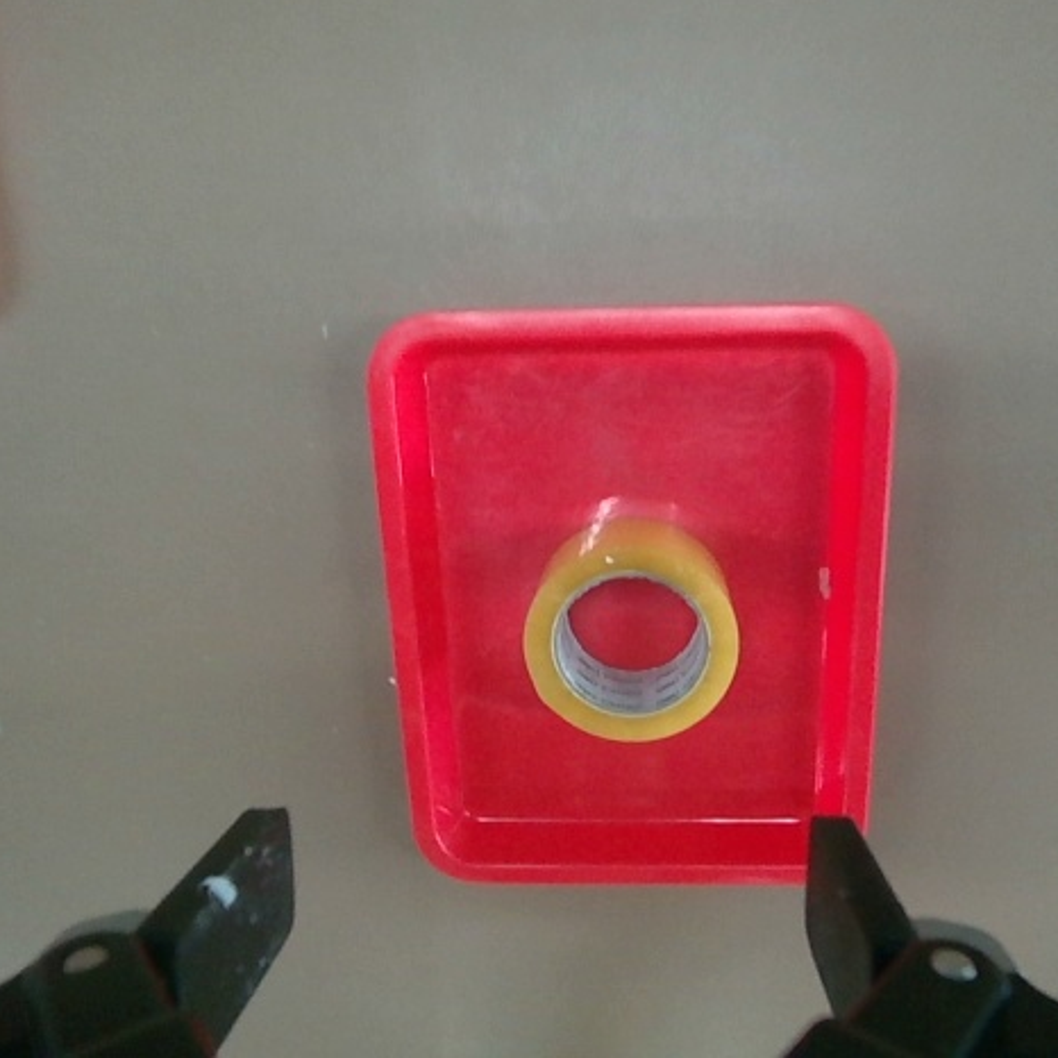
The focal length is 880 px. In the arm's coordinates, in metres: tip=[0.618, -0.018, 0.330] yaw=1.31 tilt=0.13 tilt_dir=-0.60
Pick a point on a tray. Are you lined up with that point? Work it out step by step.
Tray: at (475, 843)
Going straight down, the gripper lands at: (617, 481)
Gap right in the image ≈ -0.088 m
Gap up in the image ≈ -0.223 m
Image right, in the arm's axes = (cos(yaw), sin(yaw)) = (cos(1.31), sin(1.31)) = (0.258, 0.966)
Image up, in the arm's axes = (-sin(yaw), cos(yaw)) = (-0.966, 0.258)
Move = gap right × image right + gap up × image up = -0.088 × (0.258, 0.966) + (-0.223) × (-0.966, 0.258) = (0.193, -0.143) m
Goal = tip + move = (0.618, -0.018) + (0.193, -0.143) = (0.811, -0.161) m
Distance to move = √(0.193² + (-0.143)²) = 0.240 m
Lined up (within 0.02 m)? 0.240 ≥ 0.02, so no
